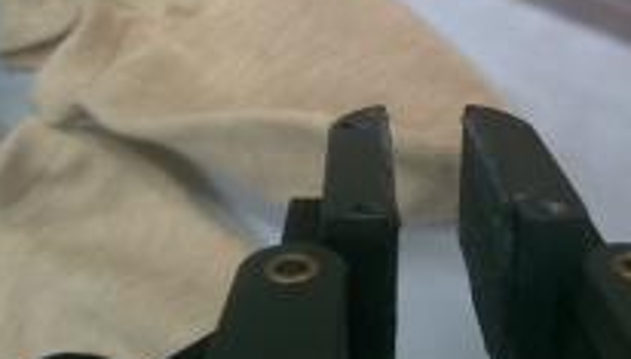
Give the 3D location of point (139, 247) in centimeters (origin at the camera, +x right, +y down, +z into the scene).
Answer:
(-4.0, 1.5, 15.8)

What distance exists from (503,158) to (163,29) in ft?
0.401

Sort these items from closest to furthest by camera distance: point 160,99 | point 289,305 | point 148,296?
point 289,305 → point 148,296 → point 160,99

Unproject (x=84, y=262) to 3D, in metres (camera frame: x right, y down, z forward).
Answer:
(-0.053, 0.019, 0.159)

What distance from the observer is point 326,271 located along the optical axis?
6.9 centimetres

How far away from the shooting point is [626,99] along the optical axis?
0.472 ft

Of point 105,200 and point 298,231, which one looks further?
point 105,200

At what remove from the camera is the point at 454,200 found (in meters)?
0.136

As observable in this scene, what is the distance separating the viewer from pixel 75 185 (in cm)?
16.4

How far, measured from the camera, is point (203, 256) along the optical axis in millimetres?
150

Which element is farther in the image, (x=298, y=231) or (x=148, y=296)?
(x=148, y=296)

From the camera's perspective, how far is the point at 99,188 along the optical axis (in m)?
0.163

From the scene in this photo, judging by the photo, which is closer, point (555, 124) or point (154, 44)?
point (555, 124)

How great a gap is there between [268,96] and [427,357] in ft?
0.235

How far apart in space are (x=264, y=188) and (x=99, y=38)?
6.8cm

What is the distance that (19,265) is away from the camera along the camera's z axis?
0.165m

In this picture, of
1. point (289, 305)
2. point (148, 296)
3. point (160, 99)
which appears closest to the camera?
point (289, 305)

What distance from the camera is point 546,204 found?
0.074 meters

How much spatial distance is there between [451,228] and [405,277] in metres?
0.015

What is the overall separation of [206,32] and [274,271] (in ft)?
0.391

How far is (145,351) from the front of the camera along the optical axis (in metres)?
0.141

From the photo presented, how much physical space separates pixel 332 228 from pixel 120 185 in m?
0.099

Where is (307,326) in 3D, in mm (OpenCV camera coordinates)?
(-1, 13, 62)
